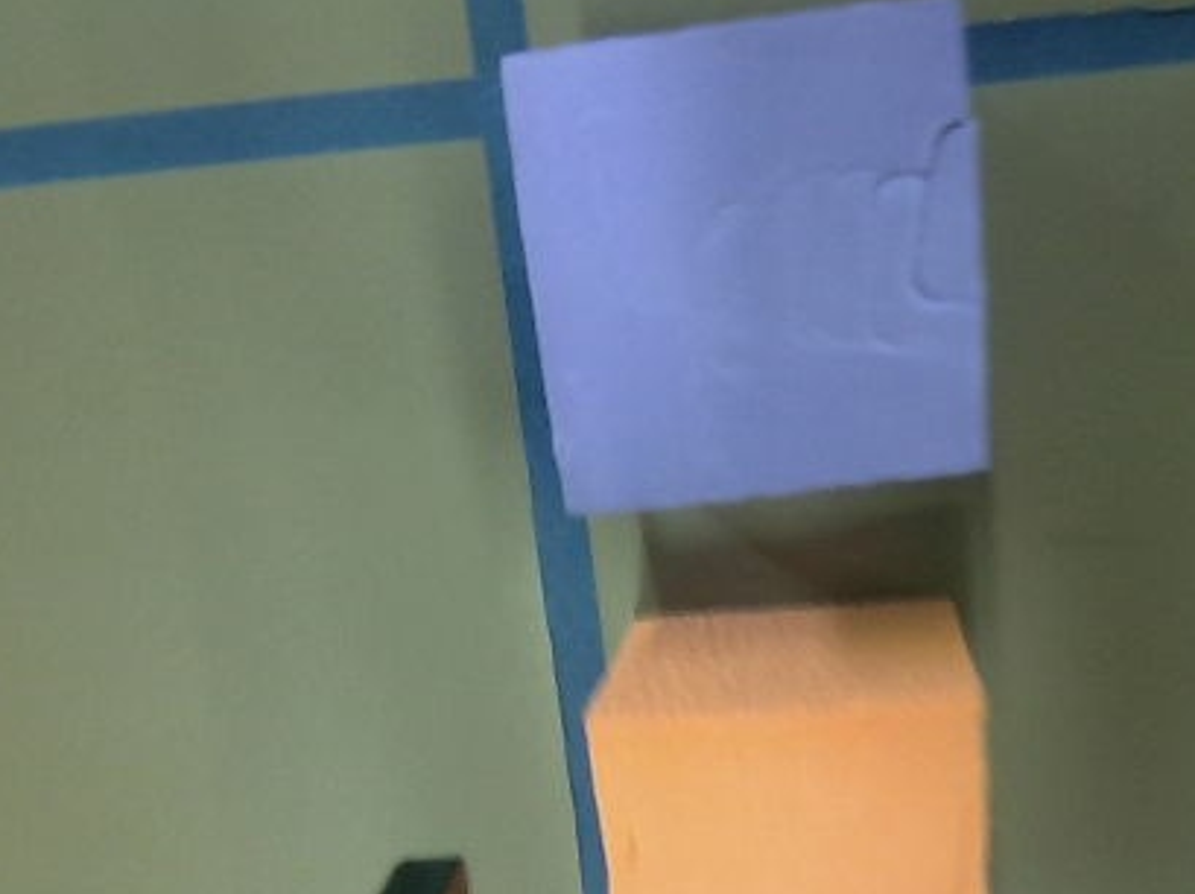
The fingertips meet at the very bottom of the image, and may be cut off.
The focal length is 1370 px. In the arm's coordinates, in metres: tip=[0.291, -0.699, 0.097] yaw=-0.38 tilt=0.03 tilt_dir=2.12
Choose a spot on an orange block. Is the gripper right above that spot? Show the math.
Orange block: at (790, 758)
Where the gripper would land: (874, 764)
Error right in the image ≈ -0.012 m
Error up in the image ≈ 0.001 m
Image right, in the arm's axes = (cos(yaw), sin(yaw)) = (cos(-0.38), sin(-0.38)) = (0.929, -0.371)
Image up, in the arm's axes = (-sin(yaw), cos(yaw)) = (0.371, 0.929)
Move = error right * image right + error up * image up = -0.012 * (0.929, -0.371) + 0.001 * (0.371, 0.929) = (-0.011, 0.005) m
New position = tip + move = (0.291, -0.699) + (-0.011, 0.005) = (0.280, -0.694) m
Distance to move = sqrt((-0.011)^2 + 0.005^2) = 0.012 m
Lined up (within 0.02 m)? 0.012 < 0.02, so yes
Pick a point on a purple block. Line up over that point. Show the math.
Purple block: at (749, 197)
Where the gripper would land: (874, 764)
Error right in the image ≈ -0.016 m
Error up in the image ≈ 0.080 m
Image right, in the arm's axes = (cos(yaw), sin(yaw)) = (cos(-0.38), sin(-0.38)) = (0.929, -0.371)
Image up, in the arm's axes = (-sin(yaw), cos(yaw)) = (0.371, 0.929)
Move = error right * image right + error up * image up = -0.016 * (0.929, -0.371) + 0.080 * (0.371, 0.929) = (0.015, 0.080) m
New position = tip + move = (0.291, -0.699) + (0.015, 0.080) = (0.306, -0.619) m
Distance to move = sqrt(0.015^2 + 0.080^2) = 0.081 m
Lined up to begin with (within 0.02 m)? 0.081 >= 0.02, so no
